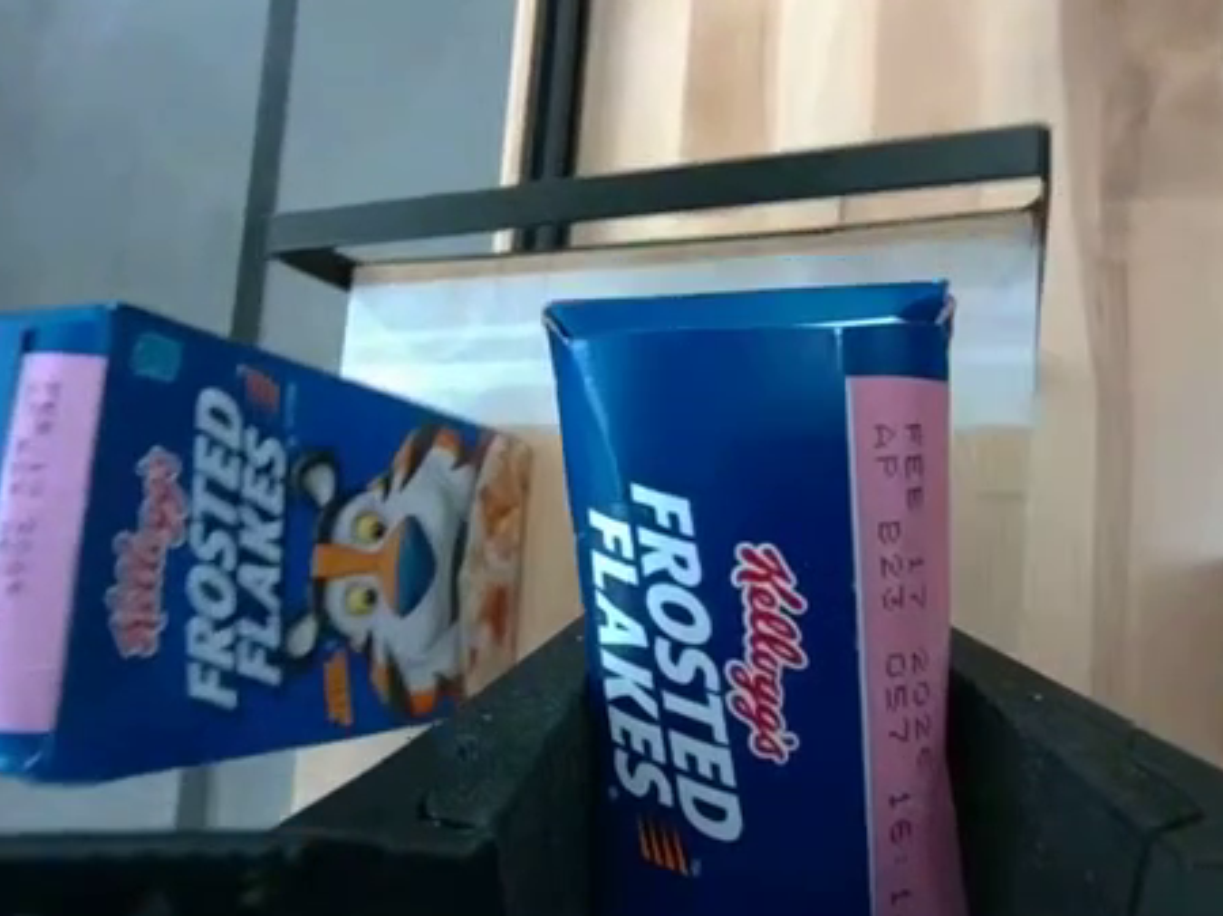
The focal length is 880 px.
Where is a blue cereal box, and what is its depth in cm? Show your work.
Location: (210, 572)
Endpoints: (180, 765), (251, 349)
Size in pixels = sqrt((251 - 180)^2 + (765 - 349)^2) = 422 px
Actual size ≈ 7.0 cm
Distance = focal length * actual size / size in pixels = 880 * 7.0 / 422 = 14.6 cm
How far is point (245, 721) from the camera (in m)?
0.154
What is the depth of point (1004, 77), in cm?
35.2
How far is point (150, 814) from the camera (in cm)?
155.5
